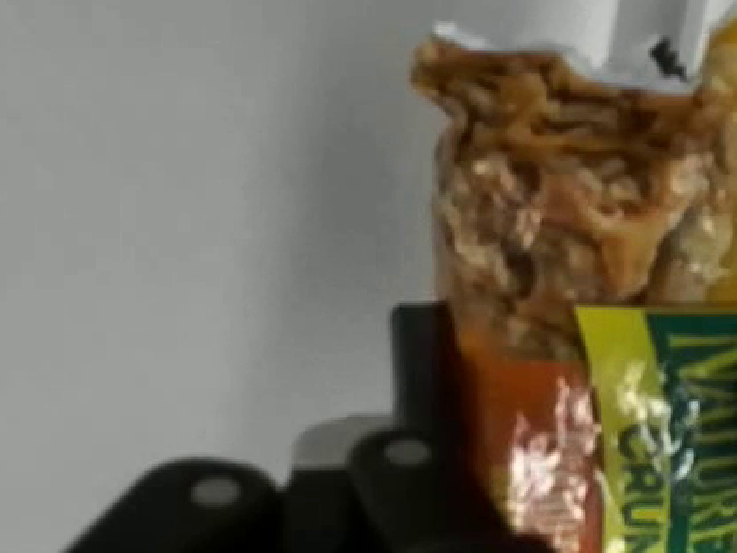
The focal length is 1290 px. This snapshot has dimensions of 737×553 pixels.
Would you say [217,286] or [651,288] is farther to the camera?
[217,286]

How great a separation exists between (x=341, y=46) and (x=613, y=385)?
0.12 metres

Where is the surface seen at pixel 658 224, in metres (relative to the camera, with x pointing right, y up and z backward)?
(0.033, 0.006, -0.147)

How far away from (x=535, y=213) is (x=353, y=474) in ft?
0.13

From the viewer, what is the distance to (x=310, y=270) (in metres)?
0.26

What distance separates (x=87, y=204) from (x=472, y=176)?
0.395 ft

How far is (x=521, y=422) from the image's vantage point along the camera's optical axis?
148 mm

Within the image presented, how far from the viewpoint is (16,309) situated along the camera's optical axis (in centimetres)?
25.5

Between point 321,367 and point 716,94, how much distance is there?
132mm

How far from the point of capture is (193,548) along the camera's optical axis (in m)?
0.11

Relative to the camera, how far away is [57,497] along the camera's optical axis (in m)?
0.27

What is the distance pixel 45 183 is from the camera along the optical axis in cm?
24.7

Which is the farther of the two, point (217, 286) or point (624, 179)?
point (217, 286)

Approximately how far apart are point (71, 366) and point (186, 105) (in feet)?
0.19

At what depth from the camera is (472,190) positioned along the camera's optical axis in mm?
149

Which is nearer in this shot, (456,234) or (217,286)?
(456,234)

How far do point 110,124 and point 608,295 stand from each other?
12.7 centimetres

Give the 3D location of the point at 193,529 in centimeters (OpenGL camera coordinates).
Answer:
(-1.5, -2.2, -11.4)

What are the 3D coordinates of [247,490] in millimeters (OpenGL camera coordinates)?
(-11, -20, -121)

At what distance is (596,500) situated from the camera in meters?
0.15

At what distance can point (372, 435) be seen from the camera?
13.2 cm
